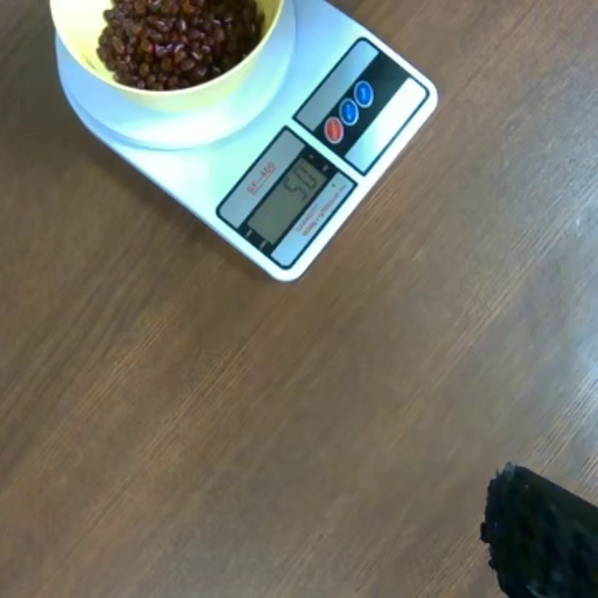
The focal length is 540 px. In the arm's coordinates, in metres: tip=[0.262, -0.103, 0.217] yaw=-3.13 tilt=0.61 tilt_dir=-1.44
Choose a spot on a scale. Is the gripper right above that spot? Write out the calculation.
Scale: at (269, 160)
Going straight down, the gripper lands at: (274, 415)
Offset right in the image ≈ -0.002 m
Offset up in the image ≈ 0.149 m
Image right, in the arm's axes = (cos(yaw), sin(yaw)) = (cos(-3.13), sin(-3.13)) = (-1.000, -0.012)
Image up, in the arm's axes = (-sin(yaw), cos(yaw)) = (0.012, -1.000)
Move = offset right * image right + offset up * image up = -0.002 * (-1.000, -0.012) + 0.149 * (0.012, -1.000) = (0.004, -0.149) m
Target = tip + move = (0.262, -0.103) + (0.004, -0.149) = (0.266, -0.252) m
Distance to move = sqrt(0.004^2 + (-0.149)^2) = 0.149 m
Lined up (within 0.02 m)? 0.149 >= 0.02, so no
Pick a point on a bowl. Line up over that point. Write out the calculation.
Bowl: at (170, 102)
Going straight down, the gripper lands at: (274, 415)
Offset right in the image ≈ -0.051 m
Offset up in the image ≈ 0.160 m
Image right, in the arm's axes = (cos(yaw), sin(yaw)) = (cos(-3.13), sin(-3.13)) = (-1.000, -0.012)
Image up, in the arm's axes = (-sin(yaw), cos(yaw)) = (0.012, -1.000)
Move = offset right * image right + offset up * image up = -0.051 * (-1.000, -0.012) + 0.160 * (0.012, -1.000) = (0.053, -0.159) m
Target = tip + move = (0.262, -0.103) + (0.053, -0.159) = (0.315, -0.262) m
Distance to move = sqrt(0.053^2 + (-0.159)^2) = 0.168 m
Lined up already (within 0.02 m)? 0.168 >= 0.02, so no
